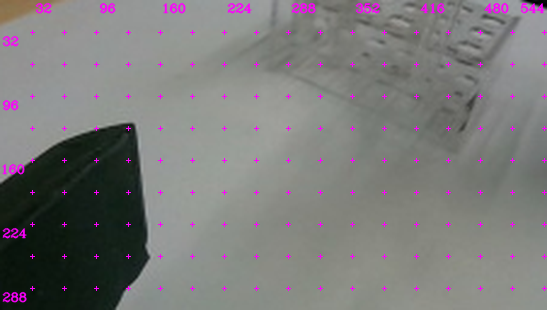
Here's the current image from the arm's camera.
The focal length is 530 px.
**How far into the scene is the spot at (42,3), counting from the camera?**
485 mm

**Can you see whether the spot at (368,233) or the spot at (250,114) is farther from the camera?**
the spot at (250,114)

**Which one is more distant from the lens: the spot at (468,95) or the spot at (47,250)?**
the spot at (468,95)

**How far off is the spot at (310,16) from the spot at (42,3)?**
265 mm

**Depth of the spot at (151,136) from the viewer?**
335 mm

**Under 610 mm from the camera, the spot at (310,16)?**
yes

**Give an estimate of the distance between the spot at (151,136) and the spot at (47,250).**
272 mm

